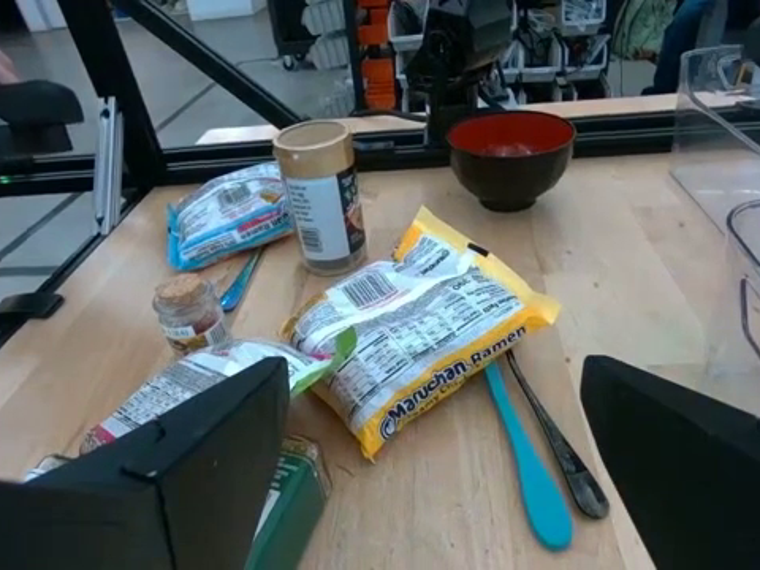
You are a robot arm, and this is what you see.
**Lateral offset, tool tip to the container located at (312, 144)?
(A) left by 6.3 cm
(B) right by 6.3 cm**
(A) left by 6.3 cm

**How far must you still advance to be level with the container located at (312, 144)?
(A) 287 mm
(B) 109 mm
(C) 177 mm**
(A) 287 mm

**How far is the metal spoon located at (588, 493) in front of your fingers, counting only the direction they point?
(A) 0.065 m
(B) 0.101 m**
(B) 0.101 m

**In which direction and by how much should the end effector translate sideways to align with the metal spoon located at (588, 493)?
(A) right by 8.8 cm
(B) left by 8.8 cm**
(A) right by 8.8 cm

